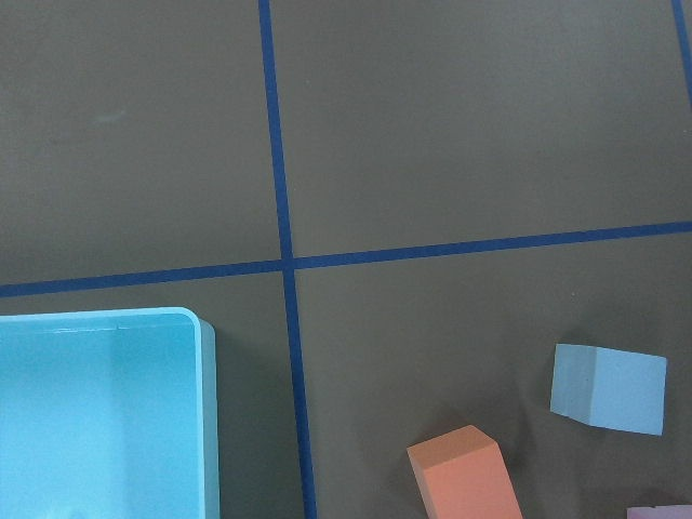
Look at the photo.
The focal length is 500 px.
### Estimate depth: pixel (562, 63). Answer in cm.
47.5 centimetres

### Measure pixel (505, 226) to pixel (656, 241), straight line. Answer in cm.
14.4 centimetres

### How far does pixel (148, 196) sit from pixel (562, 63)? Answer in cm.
40.1 centimetres

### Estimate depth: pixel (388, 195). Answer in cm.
45.2 centimetres

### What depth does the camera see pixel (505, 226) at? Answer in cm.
45.6 centimetres

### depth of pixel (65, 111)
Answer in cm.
43.9 centimetres

